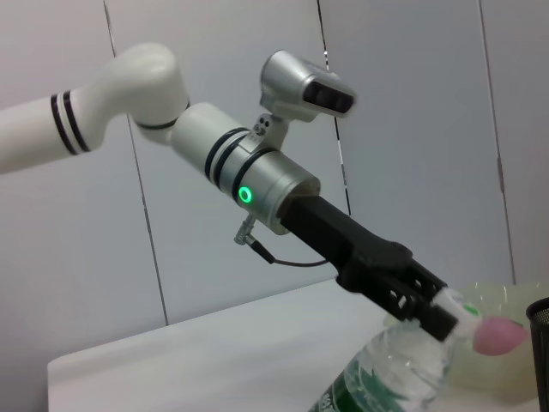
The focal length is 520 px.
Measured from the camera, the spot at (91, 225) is 92 cm away.
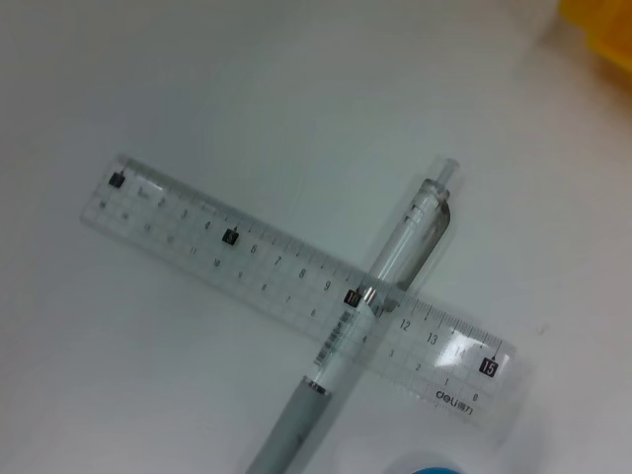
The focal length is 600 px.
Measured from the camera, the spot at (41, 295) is 22 cm away.
